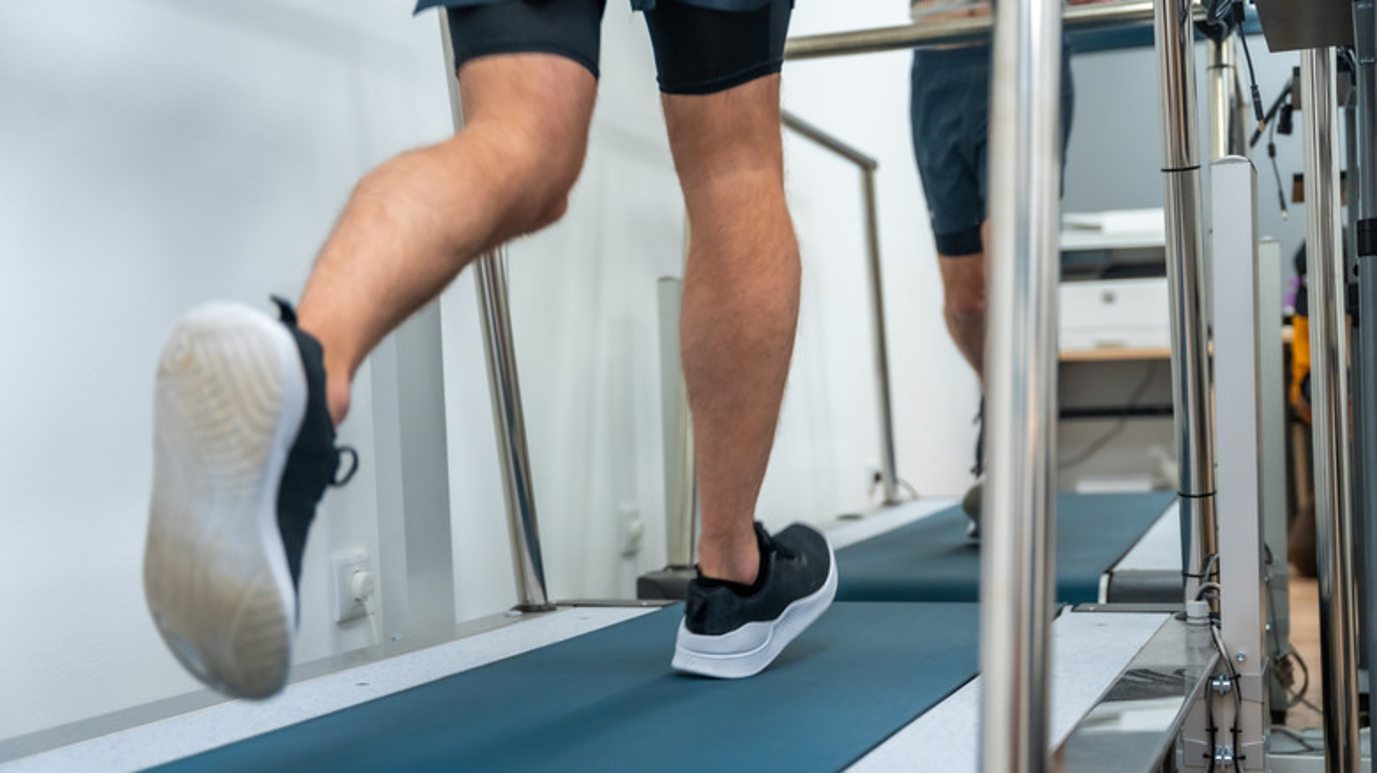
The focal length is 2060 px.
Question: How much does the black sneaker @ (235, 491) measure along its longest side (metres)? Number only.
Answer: 0.3

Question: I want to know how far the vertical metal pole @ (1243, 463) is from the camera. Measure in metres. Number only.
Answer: 2.3

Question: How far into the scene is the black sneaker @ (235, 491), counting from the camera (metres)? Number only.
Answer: 1.6

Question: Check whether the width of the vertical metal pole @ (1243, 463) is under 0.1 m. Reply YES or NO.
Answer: YES.

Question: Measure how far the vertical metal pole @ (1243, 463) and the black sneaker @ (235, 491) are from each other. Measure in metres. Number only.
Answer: 1.2

